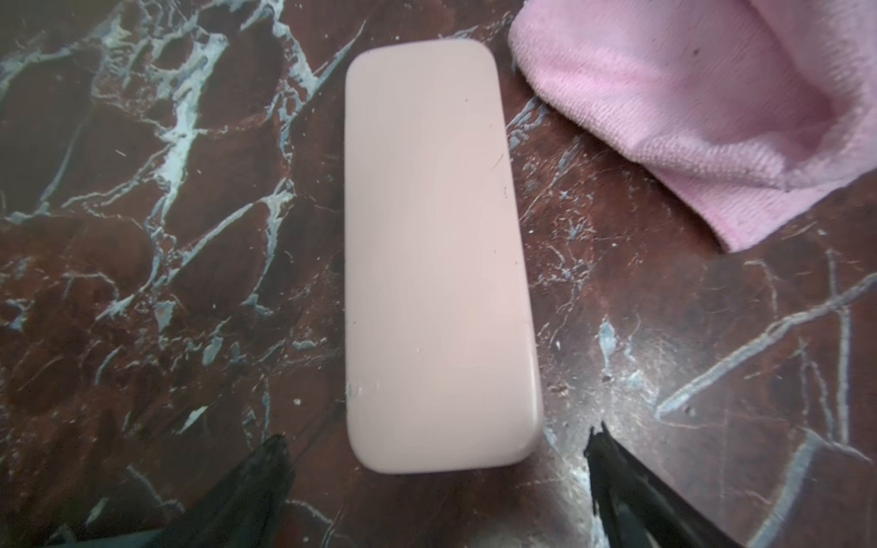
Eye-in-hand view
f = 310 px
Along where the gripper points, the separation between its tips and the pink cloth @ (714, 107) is 4in.
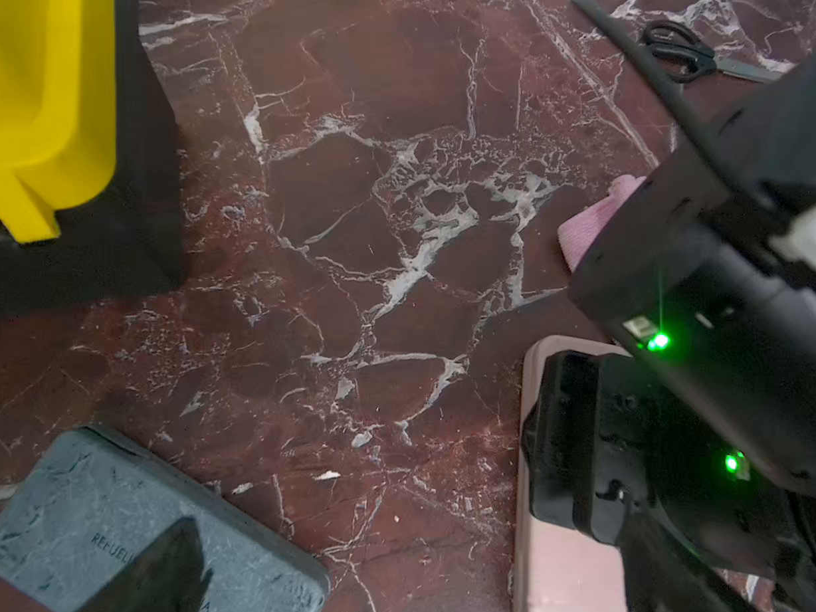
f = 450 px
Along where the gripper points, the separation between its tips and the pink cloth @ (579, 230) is 10in.
